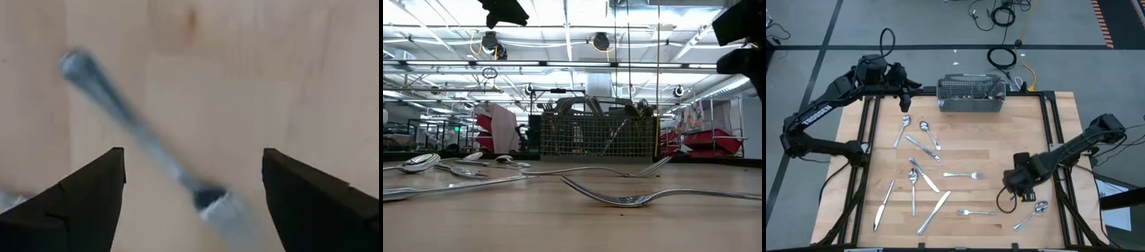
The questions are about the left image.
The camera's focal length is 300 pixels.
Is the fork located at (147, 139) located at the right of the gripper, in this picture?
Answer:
No.
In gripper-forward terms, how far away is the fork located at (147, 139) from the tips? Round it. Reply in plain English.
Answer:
Ignoring sideways offset, the fork located at (147, 139) is ahead of the fingertips along the gripper's pointing direction by 0.07 metres.
